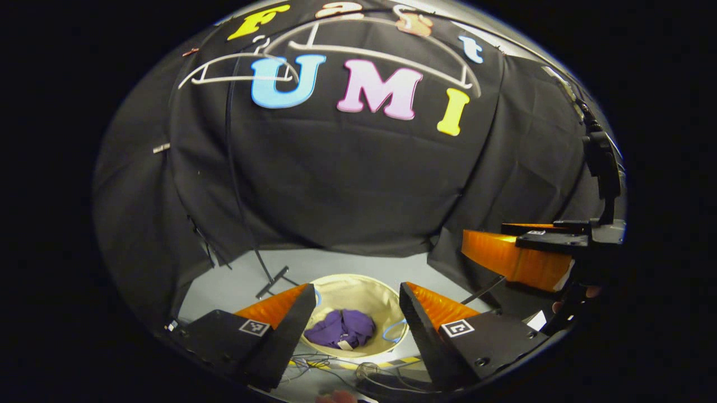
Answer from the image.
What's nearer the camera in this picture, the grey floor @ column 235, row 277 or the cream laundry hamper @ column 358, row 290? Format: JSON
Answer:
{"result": "cream laundry hamper"}
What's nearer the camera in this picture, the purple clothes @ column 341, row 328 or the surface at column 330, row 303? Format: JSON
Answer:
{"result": "purple clothes @ column 341, row 328"}
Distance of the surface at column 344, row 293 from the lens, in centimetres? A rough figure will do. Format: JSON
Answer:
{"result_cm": 64}
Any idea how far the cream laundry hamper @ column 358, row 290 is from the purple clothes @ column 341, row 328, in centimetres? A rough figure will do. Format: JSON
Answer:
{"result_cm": 19}
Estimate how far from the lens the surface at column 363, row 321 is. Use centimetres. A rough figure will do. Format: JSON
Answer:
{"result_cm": 51}
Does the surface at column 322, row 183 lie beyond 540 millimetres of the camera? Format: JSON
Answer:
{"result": true}
